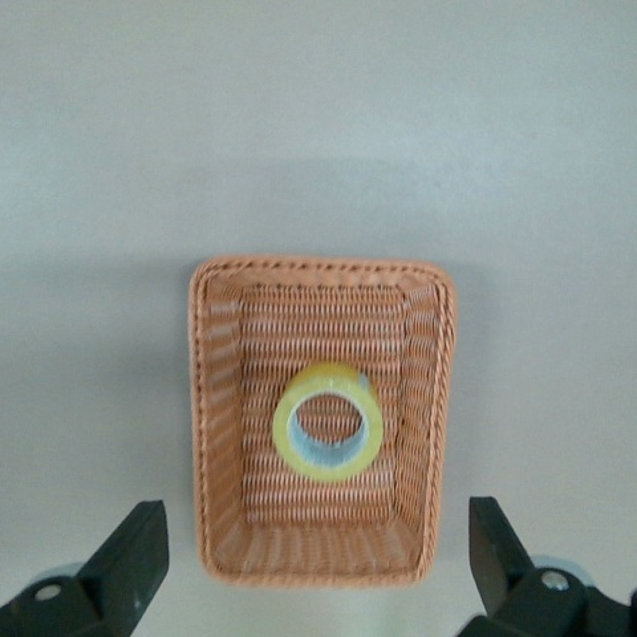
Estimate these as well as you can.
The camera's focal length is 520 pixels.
Prompt: Grasp planning: width of the tape?
Response: 10.8 centimetres

Prompt: what is distance between the tape at (x=329, y=467) and the basket at (x=201, y=425)
Response: 13.4 centimetres

